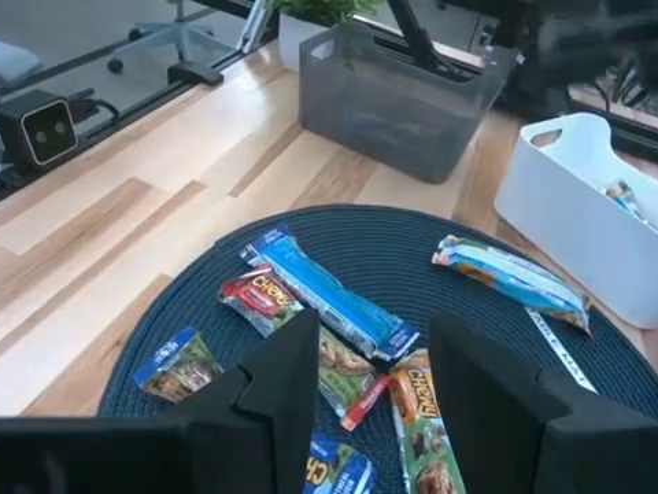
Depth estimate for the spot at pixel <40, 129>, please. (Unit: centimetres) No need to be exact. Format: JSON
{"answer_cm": 34}
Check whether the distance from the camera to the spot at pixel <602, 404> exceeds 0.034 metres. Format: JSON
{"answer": true}
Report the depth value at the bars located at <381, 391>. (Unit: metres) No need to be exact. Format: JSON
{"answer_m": 0.26}
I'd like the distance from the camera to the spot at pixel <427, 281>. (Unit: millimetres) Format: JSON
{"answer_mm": 349}
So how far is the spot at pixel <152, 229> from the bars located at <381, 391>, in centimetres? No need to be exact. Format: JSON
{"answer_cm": 21}
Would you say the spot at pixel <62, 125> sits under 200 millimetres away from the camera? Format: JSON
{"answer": false}
